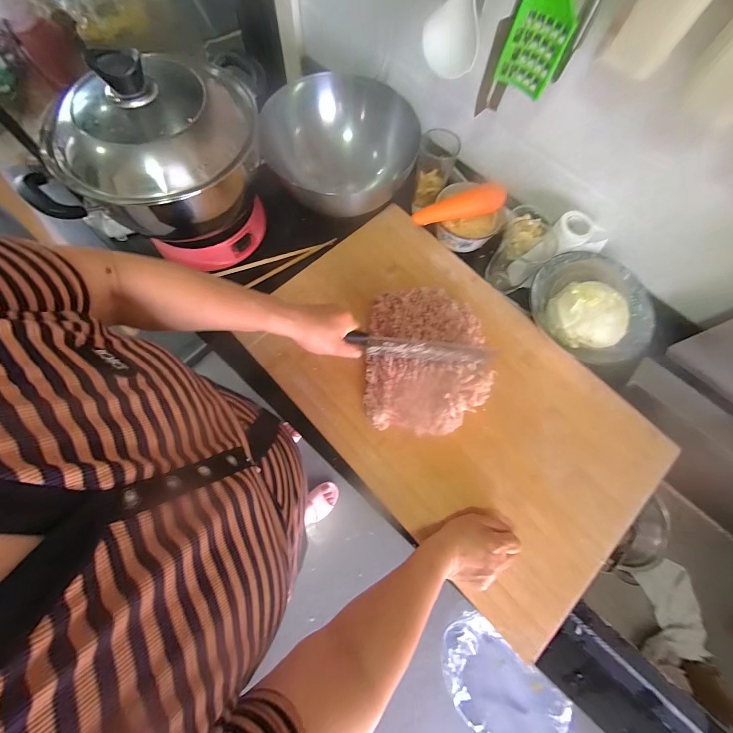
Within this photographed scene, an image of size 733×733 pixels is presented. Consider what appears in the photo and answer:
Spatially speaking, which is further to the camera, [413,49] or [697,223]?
[413,49]

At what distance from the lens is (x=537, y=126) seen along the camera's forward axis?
20.09 inches

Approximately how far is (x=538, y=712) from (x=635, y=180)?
80.2 cm

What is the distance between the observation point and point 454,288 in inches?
22.68

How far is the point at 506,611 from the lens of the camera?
43.5cm

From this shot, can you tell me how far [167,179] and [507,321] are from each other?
0.54 m

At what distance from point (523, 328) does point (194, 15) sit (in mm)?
1806

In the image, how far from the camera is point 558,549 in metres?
0.45

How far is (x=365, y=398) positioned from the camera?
0.50 m

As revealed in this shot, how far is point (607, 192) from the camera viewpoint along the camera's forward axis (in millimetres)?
503

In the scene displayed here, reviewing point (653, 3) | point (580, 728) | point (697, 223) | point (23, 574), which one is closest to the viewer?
point (23, 574)

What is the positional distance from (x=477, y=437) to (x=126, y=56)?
64.7cm

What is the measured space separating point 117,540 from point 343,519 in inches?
42.85

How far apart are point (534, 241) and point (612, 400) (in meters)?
0.30

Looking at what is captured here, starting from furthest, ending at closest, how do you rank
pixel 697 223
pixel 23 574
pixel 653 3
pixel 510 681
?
pixel 510 681, pixel 697 223, pixel 653 3, pixel 23 574

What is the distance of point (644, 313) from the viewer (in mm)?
517

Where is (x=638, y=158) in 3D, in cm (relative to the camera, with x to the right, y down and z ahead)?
(38.0, -29.0, 44.7)

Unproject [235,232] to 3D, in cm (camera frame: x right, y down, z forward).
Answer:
(-21.7, -22.2, 53.0)

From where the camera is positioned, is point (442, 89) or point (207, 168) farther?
point (442, 89)

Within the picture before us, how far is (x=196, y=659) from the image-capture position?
6.84 inches

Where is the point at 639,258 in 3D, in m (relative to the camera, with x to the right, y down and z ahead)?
(0.449, -0.177, 0.525)

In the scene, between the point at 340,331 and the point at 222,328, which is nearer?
the point at 222,328

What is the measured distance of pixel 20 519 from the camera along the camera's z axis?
0.14m
